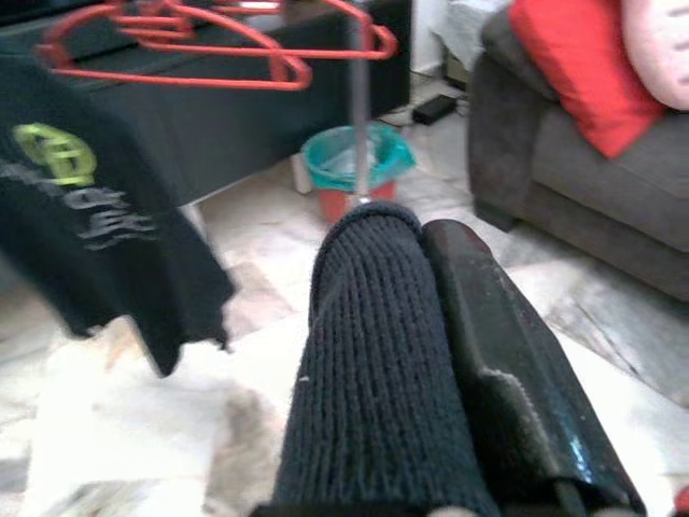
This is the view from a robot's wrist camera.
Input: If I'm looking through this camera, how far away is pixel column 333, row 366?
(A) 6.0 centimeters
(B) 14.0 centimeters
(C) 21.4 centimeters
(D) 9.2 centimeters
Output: A
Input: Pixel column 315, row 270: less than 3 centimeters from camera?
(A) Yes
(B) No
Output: B
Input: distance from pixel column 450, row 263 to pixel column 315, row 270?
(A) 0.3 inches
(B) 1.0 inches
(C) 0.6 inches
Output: B
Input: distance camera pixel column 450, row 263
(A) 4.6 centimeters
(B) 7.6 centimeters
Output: B
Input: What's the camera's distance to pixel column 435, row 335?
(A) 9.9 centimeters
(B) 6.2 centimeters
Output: B
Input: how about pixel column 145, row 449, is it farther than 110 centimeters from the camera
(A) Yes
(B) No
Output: B
